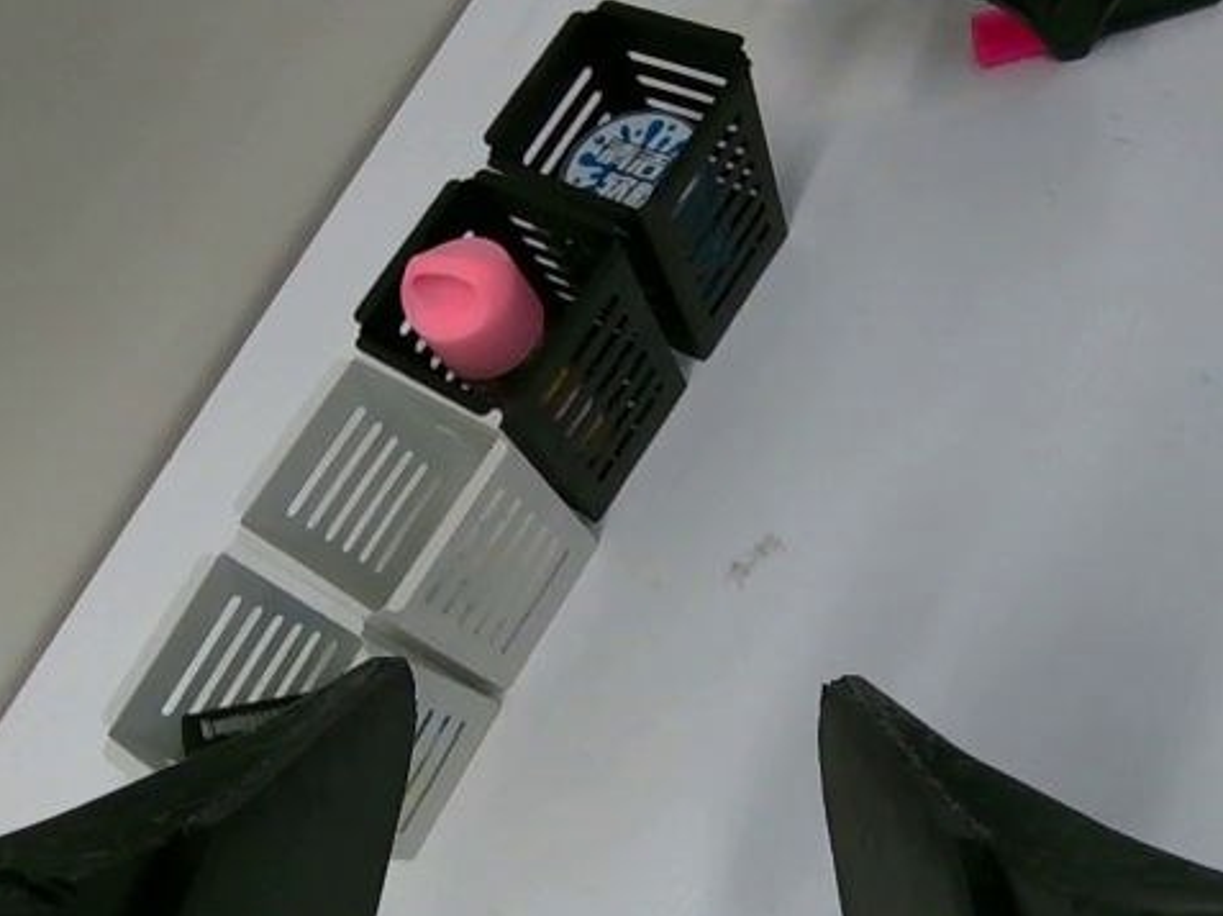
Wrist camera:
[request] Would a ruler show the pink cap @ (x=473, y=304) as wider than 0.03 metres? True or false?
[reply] True
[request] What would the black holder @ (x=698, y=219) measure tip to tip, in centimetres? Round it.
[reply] Somewhere around 13 centimetres.
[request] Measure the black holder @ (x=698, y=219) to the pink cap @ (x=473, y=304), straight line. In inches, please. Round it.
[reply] Around 4 inches, point to point.
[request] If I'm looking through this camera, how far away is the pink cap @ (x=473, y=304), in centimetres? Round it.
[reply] Around 34 centimetres.
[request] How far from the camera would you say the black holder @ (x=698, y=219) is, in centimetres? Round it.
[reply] 39 centimetres.
